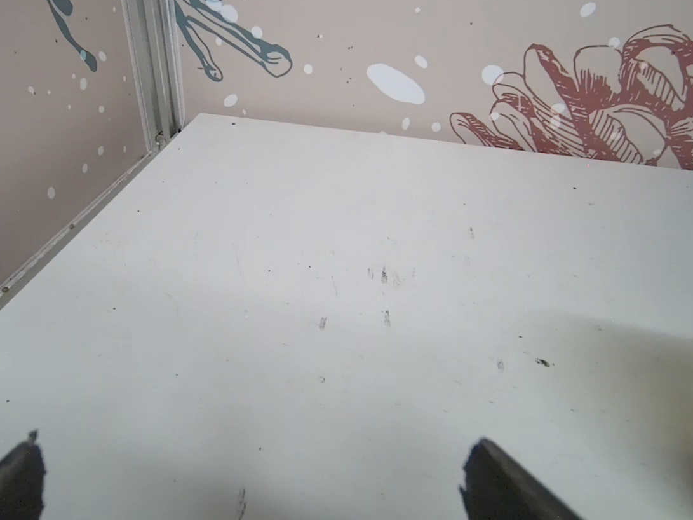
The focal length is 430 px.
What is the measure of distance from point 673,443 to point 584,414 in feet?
0.118

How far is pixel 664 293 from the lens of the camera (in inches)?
12.99

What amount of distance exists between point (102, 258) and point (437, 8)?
1.219 ft

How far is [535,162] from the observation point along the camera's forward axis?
45.4cm

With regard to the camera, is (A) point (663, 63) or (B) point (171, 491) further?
(A) point (663, 63)

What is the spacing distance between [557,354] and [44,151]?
1.345ft

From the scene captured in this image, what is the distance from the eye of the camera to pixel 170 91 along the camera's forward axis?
0.475 metres

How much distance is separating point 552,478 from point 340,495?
96 millimetres

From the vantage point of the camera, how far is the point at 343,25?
1.419ft

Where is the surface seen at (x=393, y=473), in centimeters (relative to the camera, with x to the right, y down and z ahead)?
(1.8, 8.9, 21.4)

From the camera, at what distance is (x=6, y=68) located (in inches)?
10.87

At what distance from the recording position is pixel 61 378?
0.708ft

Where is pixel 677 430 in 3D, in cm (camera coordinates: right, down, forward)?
(15.3, 7.4, 25.6)

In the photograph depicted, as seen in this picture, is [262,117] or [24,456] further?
[262,117]

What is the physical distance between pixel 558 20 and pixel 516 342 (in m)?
0.298

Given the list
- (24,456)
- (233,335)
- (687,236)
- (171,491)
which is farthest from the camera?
(687,236)

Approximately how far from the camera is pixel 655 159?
47.9 centimetres

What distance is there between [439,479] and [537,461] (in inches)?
1.88

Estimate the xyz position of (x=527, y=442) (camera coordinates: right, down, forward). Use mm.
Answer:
(81, 79, 237)

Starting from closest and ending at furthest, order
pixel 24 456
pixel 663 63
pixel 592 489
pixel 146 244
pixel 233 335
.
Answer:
pixel 24 456 → pixel 592 489 → pixel 233 335 → pixel 146 244 → pixel 663 63

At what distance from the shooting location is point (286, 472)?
0.205 metres

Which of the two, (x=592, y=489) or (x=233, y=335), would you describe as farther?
(x=233, y=335)

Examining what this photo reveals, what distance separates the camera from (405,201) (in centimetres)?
38.2
